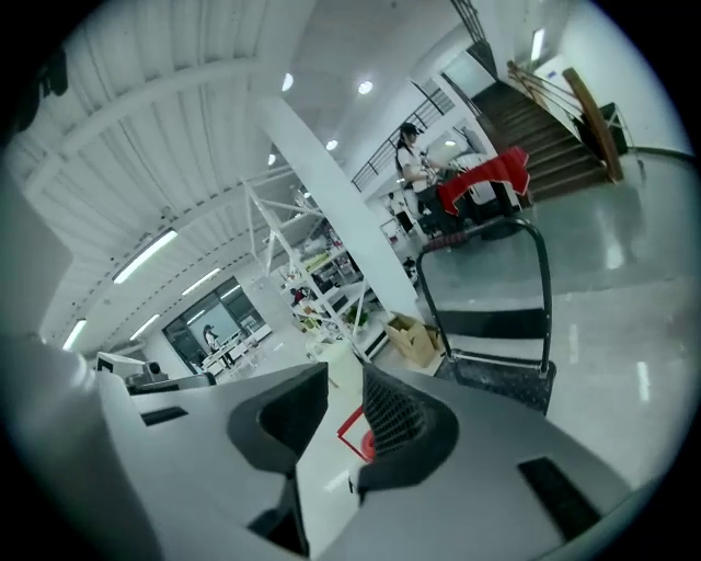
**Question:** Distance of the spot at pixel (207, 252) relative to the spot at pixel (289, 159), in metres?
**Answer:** About 3.621 metres.

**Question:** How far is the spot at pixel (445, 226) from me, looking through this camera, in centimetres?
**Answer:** About 169.3 centimetres.

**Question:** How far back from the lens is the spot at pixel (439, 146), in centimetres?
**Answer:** About 426.5 centimetres.

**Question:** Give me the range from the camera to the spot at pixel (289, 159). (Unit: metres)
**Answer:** About 1.176 metres.

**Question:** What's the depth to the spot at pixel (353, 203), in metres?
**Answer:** About 1.243 metres.

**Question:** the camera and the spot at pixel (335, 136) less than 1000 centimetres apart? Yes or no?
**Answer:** Yes.

